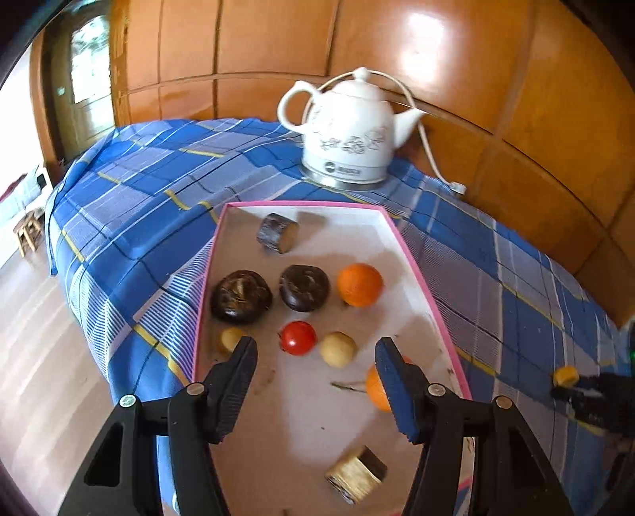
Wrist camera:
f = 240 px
| dist the red tomato-like fruit @ (298, 337) to the shallow pink-rimmed tray @ (395, 281) | 13 cm |
| the orange @ (360, 285) est. width | 4 cm |
| distance the similar chunk @ (356, 480) to the orange @ (360, 285) | 14 cm |
| distance the bark-covered wood chunk @ (278, 233) to the pale yellow ball @ (338, 349) | 12 cm |
| shallower of the red tomato-like fruit @ (298, 337) and the similar chunk @ (356, 480) | The similar chunk |
